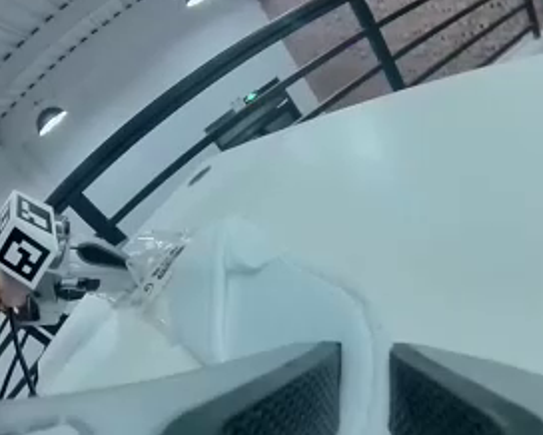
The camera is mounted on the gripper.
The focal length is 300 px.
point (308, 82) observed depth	621.7 cm.
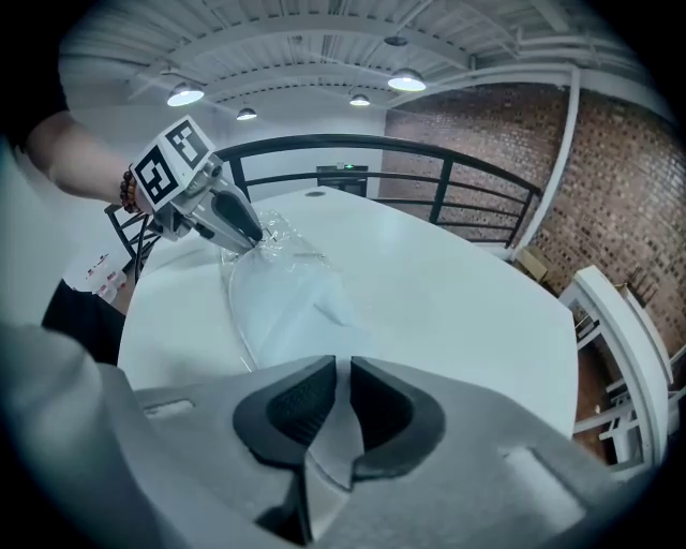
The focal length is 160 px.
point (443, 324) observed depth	15.5 cm.
